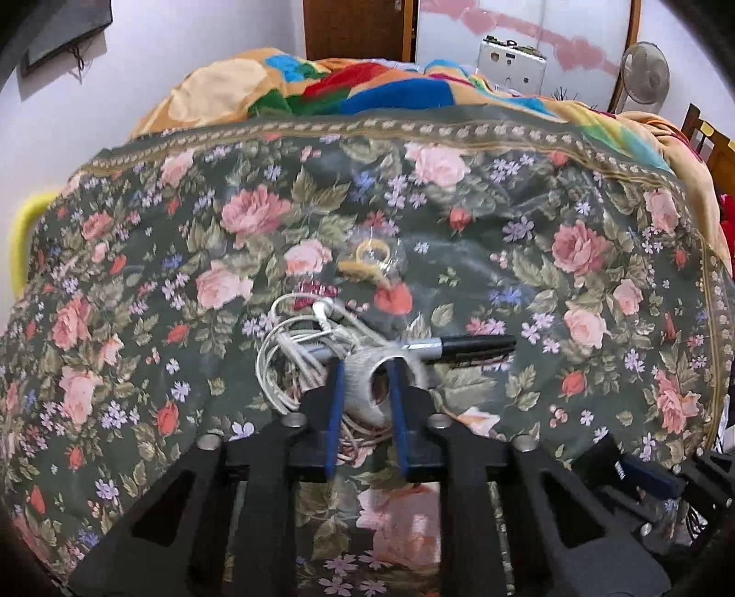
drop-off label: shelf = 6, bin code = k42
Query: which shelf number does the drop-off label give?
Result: shelf 6
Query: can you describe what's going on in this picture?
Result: a dark cover with pink and red flowers is spread out in a room, with a few small things lying on it, including a white cable and a marker. a gripper reaches in from the bottom, and a colourful blanket, a fan and a wooden door are visible further back.
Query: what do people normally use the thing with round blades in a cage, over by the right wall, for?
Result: blowing air to cool a room
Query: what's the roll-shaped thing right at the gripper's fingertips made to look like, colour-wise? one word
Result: white
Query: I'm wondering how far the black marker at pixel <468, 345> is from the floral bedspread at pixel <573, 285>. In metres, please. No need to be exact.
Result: 0.11 m
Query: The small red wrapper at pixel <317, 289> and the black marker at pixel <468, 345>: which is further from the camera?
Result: The small red wrapper
